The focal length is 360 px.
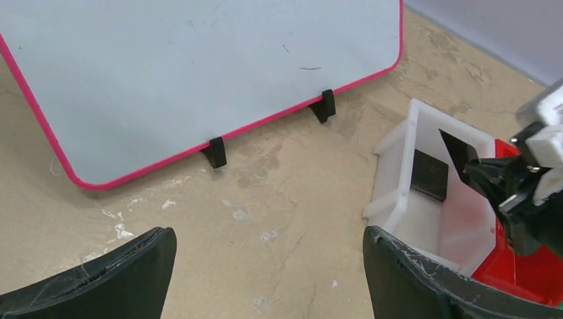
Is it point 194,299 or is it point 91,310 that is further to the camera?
point 194,299

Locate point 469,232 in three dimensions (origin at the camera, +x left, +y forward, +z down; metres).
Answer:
(-0.211, 0.399, 0.082)

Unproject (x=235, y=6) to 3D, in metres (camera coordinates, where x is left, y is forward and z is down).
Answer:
(0.042, 0.341, -0.141)

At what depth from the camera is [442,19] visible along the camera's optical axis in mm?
647

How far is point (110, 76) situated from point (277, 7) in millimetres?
171

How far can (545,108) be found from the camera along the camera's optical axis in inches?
7.73

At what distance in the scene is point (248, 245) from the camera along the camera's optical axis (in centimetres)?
36.9

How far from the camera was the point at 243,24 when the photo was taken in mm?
350

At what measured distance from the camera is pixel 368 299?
1.263ft

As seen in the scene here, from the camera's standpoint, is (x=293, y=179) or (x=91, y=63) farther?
(x=293, y=179)

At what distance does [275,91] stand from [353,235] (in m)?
0.183

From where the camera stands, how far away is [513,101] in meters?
0.609

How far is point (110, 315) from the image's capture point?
0.303 ft

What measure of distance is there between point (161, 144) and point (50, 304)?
0.283 meters

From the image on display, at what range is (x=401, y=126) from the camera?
41.7cm

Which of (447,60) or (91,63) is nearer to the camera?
(91,63)

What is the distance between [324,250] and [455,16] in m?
0.494

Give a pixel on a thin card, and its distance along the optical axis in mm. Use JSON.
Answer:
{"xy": [458, 150], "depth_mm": 394}
